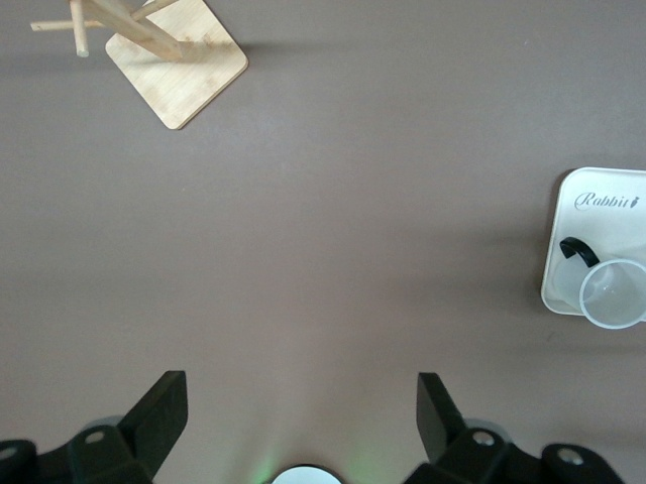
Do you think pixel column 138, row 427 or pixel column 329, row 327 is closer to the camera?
Pixel column 138, row 427.

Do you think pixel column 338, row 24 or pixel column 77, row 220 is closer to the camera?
Pixel column 338, row 24.

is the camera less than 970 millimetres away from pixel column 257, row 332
Yes.

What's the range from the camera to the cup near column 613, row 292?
566 millimetres.

